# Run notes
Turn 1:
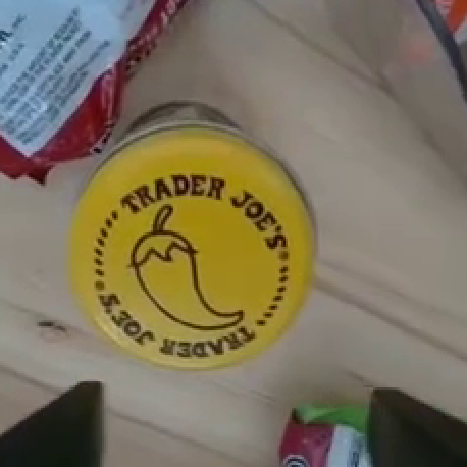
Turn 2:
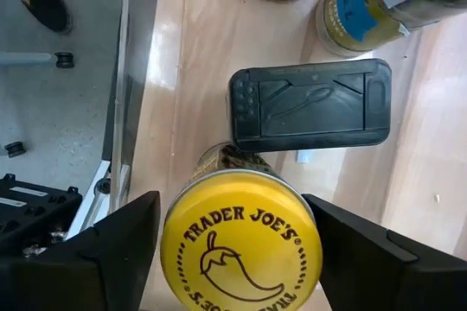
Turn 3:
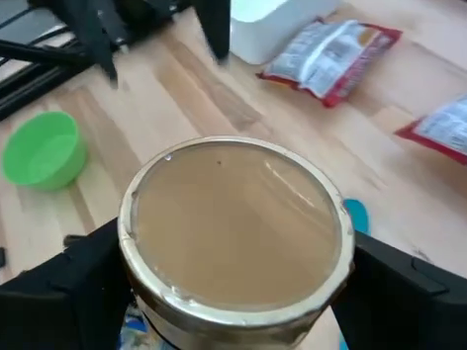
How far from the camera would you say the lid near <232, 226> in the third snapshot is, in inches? 3.2 inches.
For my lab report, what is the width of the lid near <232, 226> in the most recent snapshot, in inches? 2.2 inches.
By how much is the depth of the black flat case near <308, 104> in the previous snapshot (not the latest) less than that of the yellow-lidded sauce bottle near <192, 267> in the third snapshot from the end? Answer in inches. 1.0 inches.
